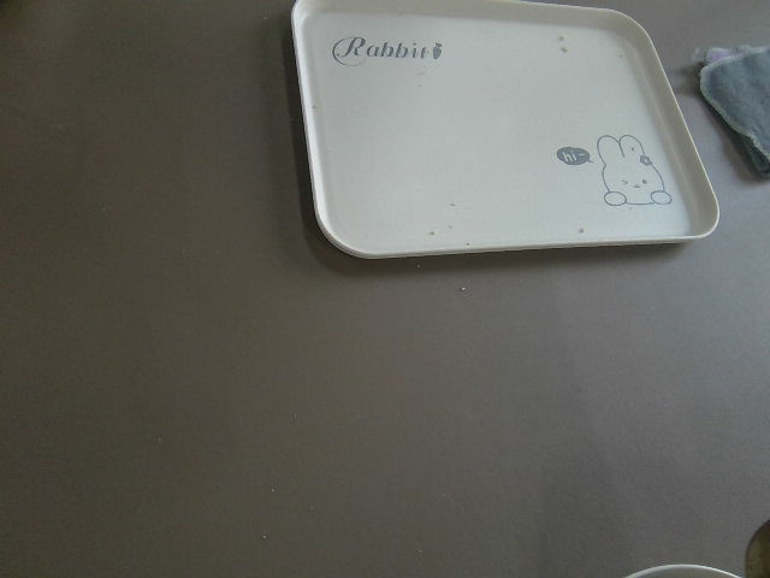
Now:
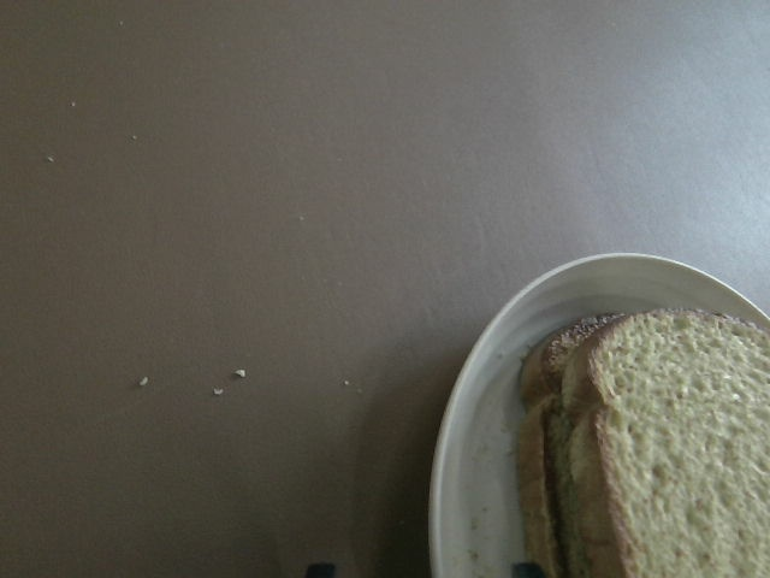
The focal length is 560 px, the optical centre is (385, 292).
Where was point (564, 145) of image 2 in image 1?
[613, 440]
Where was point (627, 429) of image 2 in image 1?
out of view
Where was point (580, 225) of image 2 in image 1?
[628, 513]
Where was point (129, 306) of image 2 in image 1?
out of view
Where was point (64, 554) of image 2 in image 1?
out of view
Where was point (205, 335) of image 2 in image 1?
out of view
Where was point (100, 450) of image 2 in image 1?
out of view
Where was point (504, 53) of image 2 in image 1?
[562, 364]
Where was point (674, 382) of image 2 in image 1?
out of view
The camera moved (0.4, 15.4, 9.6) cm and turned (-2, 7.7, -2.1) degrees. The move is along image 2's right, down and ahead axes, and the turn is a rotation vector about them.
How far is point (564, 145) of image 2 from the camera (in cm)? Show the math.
Match in image 1: (613, 440)
Lens distortion: small
With the camera's turn undone = (613, 440) rotated by (2, -7.7, 2.1) degrees = (523, 420)
Parallax in y = 420 − 145 = 275 px
Pixels from centre = 420 − 292 = 128 px
Depth = (focal length × move down − pixels from centre × move ahead) / parallax = (560 × 15.4 − 128 × 9.6) / 275 = (8624 − 1228.8) / 275 = 7395.2 / 275 = 26.9 cm
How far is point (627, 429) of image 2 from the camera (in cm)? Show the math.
Match in image 1: out of view, so can't triangulate
Depth ≈ 17.1 cm
